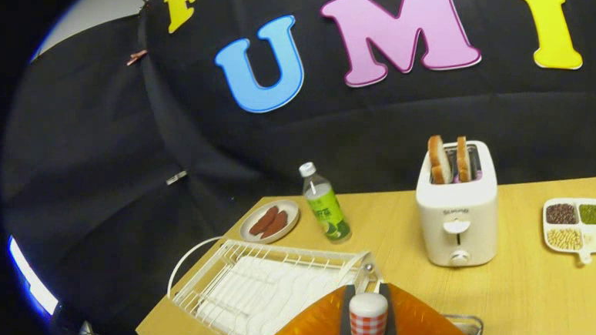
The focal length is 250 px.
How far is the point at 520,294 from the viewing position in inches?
8.30

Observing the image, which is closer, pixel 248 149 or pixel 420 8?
pixel 420 8

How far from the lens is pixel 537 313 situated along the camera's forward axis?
0.16 m

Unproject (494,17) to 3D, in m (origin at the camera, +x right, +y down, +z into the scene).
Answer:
(0.407, -0.431, 0.349)

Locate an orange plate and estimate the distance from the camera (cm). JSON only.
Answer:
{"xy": [309, 329], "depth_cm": 8.3}

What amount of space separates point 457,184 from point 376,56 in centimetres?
42.2

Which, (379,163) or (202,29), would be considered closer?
(379,163)

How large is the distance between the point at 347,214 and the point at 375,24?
565mm

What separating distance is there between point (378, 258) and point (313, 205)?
17.8 cm

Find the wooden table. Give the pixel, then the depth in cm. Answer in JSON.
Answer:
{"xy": [548, 300], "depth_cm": 16.8}

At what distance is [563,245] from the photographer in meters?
0.22

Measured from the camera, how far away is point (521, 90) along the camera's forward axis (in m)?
0.40

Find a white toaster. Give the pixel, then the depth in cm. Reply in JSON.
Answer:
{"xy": [457, 216], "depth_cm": 28.0}

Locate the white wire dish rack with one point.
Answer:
(240, 285)

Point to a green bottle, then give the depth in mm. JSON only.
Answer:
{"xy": [326, 208], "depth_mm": 493}

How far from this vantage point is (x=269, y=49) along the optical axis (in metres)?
0.68

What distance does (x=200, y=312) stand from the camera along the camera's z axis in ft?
1.58

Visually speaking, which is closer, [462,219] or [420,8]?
[462,219]

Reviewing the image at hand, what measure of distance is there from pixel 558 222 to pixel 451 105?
1.310 feet

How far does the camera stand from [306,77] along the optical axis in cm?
66.7

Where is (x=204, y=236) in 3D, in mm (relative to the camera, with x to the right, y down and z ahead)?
(-462, 353, 1103)

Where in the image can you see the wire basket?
(467, 322)

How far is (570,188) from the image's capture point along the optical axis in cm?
31.0
